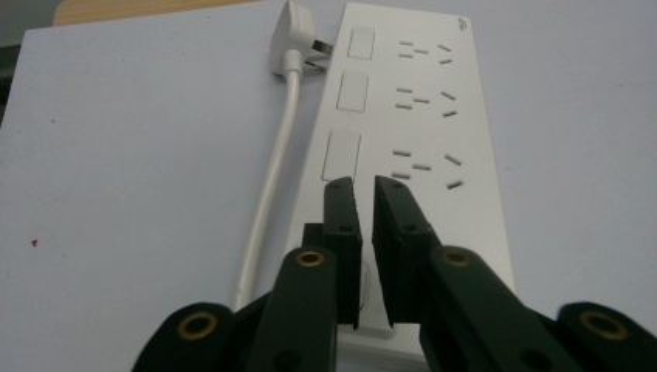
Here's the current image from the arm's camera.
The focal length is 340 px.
Input: If you measured from the camera, would point (x=400, y=290) or point (x=601, y=123) be closer? Tell me briefly.
Output: The closer one is point (x=400, y=290).
Input: What distance separates the plug at (x=299, y=42) from the camera in centimetres? Tell me briefly.
Output: Its depth is about 19.5 centimeters.
Input: How far back from the lens is point (x=149, y=90) in centimetres? Tell me briefly.
Output: 20.5 centimeters or so.
Input: Depth of point (x=385, y=72) from the viewer in centimetres? Tell me briefly.
Output: The camera is 18.6 centimeters from point (x=385, y=72).
Input: camera to point (x=61, y=65) distance pls
In centimetres, please. Tell me briefly.
Output: I'd estimate 21.5 centimeters.
Input: In this picture, how far from the camera is point (x=501, y=87) in centimetres? Tell me briefly.
Output: Roughly 22.3 centimeters.
Input: How far is the plug at (x=299, y=42) from point (x=149, y=90) in centimetres? Tell me briefly.
Output: 9.7 centimeters or so.
Input: Roughly how far is point (x=61, y=65) from point (x=501, y=87) in the actual scene in centimetres? Tell me briefly.
Output: Best guess: 28.8 centimeters.
